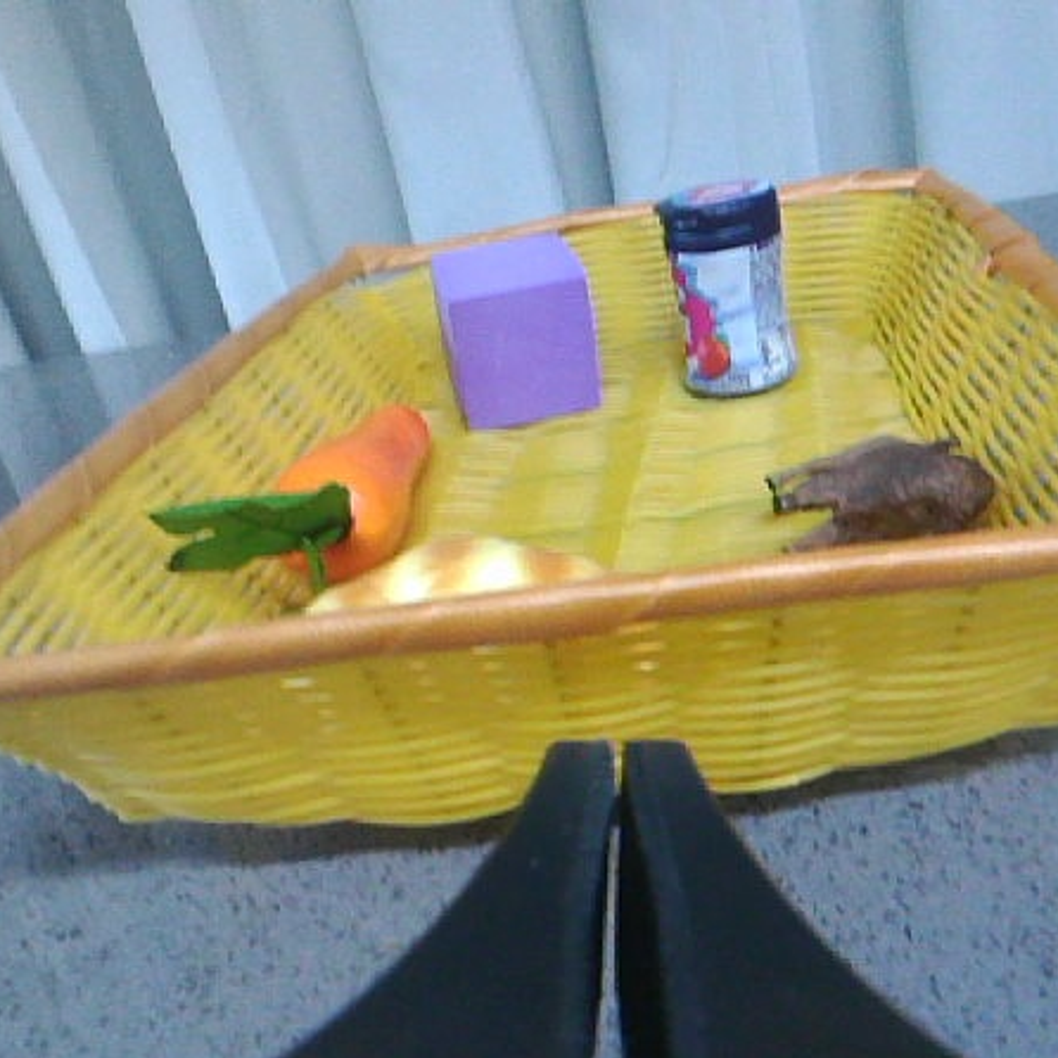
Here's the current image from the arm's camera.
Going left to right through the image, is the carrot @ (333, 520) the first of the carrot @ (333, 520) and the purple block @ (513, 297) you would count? yes
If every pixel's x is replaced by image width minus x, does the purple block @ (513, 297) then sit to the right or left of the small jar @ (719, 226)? right
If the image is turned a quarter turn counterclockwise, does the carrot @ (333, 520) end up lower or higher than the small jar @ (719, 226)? lower
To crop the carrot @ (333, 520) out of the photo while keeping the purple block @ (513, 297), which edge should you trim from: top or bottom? bottom
